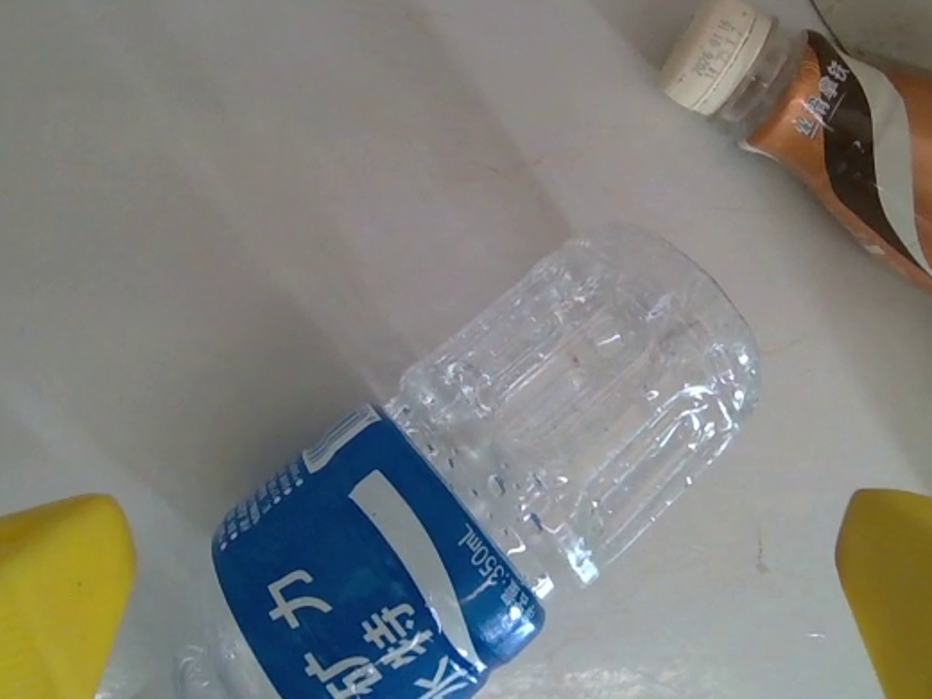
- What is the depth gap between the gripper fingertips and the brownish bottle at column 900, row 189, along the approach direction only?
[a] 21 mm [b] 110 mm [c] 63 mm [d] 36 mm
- b
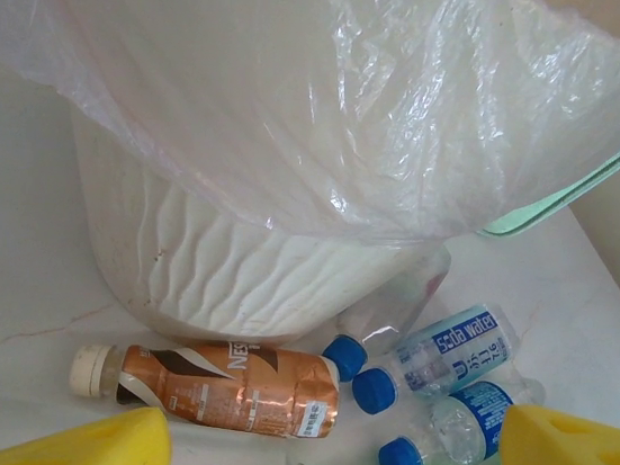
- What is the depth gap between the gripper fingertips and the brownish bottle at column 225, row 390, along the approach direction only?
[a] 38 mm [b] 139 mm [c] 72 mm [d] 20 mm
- b
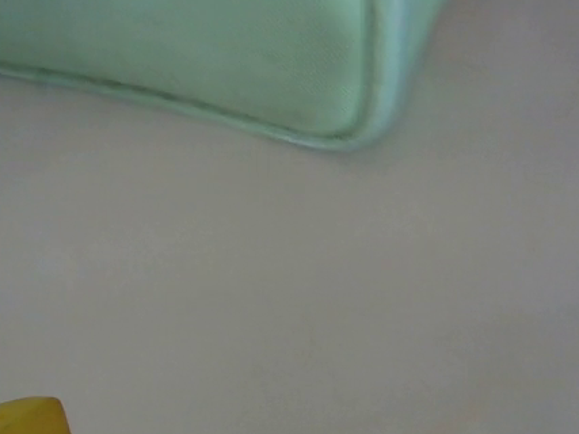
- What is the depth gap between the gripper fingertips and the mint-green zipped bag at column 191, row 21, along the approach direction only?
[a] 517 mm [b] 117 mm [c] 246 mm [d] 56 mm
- b
